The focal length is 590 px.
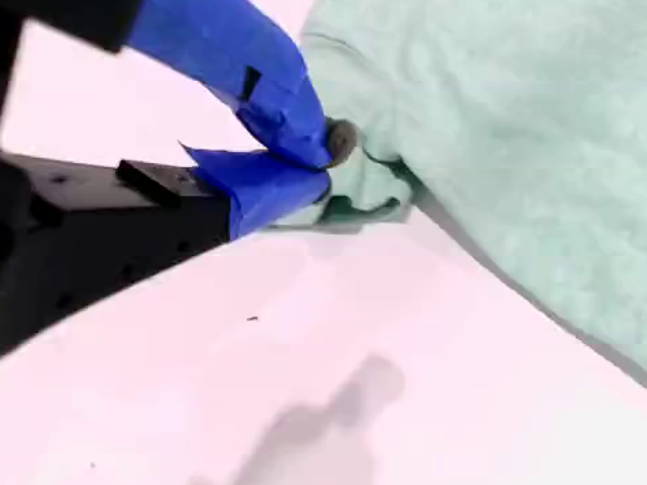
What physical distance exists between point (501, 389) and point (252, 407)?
0.09m

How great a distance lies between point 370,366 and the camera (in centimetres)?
18.9

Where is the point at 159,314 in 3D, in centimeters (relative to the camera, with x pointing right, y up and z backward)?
(-6.4, -3.1, -25.0)

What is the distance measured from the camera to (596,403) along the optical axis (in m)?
0.15

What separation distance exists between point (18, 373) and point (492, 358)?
210mm

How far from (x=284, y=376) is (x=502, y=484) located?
0.262 ft

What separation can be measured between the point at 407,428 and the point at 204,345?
89 mm

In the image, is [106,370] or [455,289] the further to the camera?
[106,370]

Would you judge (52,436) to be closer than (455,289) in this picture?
No

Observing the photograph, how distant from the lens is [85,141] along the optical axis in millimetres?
338

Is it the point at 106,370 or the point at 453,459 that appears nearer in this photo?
the point at 453,459

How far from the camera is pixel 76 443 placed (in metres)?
0.25

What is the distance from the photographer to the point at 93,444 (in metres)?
0.24

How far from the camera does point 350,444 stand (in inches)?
7.22

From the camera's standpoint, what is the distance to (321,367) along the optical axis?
0.654ft

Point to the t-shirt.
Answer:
(576, 91)

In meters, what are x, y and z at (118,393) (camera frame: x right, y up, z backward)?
(-0.077, -0.063, -0.244)

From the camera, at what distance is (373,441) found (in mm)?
180
